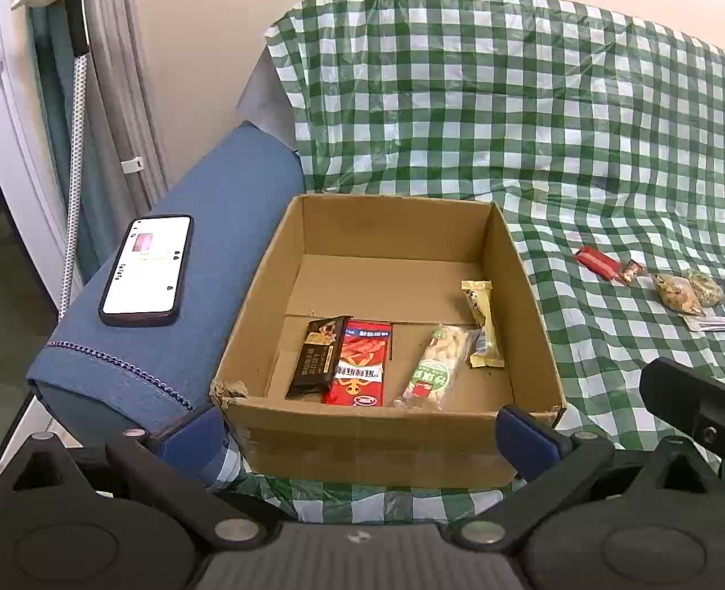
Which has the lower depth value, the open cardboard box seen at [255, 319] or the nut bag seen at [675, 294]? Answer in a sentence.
Between the open cardboard box seen at [255, 319] and the nut bag seen at [675, 294], the lens is nearest to the open cardboard box.
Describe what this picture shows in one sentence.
An open cardboard box holding four packaged snacks sits on a green and white checked cloth, with a phone on a blue armrest to its left, more small packets to its right and a robot gripper in the foreground.
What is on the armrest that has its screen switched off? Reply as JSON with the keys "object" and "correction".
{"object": "phone", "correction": "The phone's screen is switched on, showing a mostly white display."}
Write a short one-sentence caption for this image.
A robot gripper faces a cardboard box of packaged snacks on a checked cloth.
